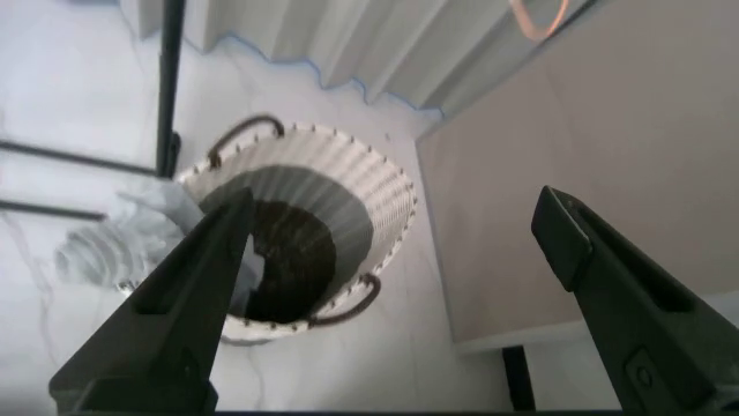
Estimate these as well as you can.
1. From the viewpoint of this shot, is pixel column 365, row 250 under 50cm away? Format: JSON
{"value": false}
2. What's the distance to pixel column 538, row 289 from the camera position, in cm? Format: JSON
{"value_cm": 101.3}
3. For my depth test, please say which of pixel column 696, row 224 and pixel column 637, row 269 is the farther object. Format: JSON
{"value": "pixel column 696, row 224"}
4. Quick sanity check: pixel column 375, row 72 more than 60cm out from the camera? Format: JSON
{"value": true}
5. Quick one: depth of pixel column 494, row 230, in cm? Format: JSON
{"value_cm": 115.6}
6. Let me know the depth of pixel column 423, row 87. (in cm) Format: JSON
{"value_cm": 149.3}
7. Work out how far pixel column 365, row 250 is from pixel column 494, row 230. (in cm) Format: JSON
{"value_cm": 50.4}
